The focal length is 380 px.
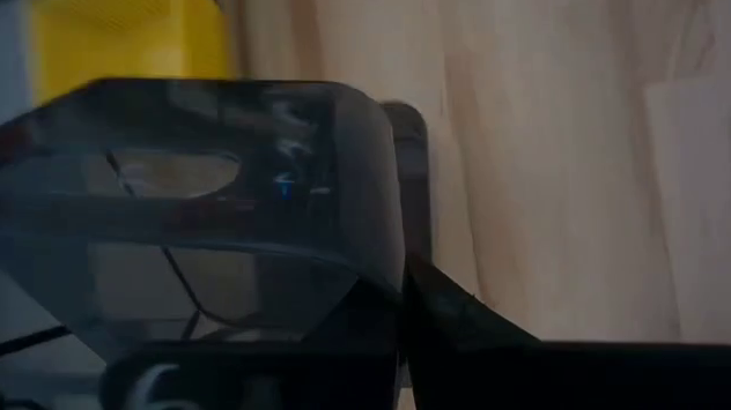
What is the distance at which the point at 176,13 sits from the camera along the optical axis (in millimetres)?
287

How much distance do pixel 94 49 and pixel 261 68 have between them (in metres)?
0.16

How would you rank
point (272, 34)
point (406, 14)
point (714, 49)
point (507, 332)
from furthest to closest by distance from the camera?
point (272, 34), point (406, 14), point (714, 49), point (507, 332)

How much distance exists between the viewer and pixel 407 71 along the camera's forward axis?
1.107ft

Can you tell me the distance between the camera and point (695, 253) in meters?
0.27

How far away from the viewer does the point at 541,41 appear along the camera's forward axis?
11.89 inches

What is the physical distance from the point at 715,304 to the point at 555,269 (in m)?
0.11

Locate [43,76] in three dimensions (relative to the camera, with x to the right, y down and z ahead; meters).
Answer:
(-0.286, -0.114, 0.332)

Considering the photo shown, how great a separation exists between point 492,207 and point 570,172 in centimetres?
6.6

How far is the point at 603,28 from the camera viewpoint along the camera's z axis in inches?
11.34

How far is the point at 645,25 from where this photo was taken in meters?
0.28

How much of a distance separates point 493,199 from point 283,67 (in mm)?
242

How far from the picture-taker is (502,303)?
310 millimetres

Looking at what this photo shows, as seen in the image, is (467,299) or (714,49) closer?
(467,299)

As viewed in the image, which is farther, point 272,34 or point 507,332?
point 272,34

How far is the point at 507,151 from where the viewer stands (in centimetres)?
31.0

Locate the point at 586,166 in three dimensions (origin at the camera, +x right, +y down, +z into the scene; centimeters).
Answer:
(17.4, -3.0, 29.1)

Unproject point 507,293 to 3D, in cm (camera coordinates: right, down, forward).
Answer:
(11.8, 7.4, 30.9)

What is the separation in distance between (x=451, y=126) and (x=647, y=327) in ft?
0.71

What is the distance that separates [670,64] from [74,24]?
511 millimetres

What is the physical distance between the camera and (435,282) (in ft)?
0.28

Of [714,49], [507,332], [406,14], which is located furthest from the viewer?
[406,14]
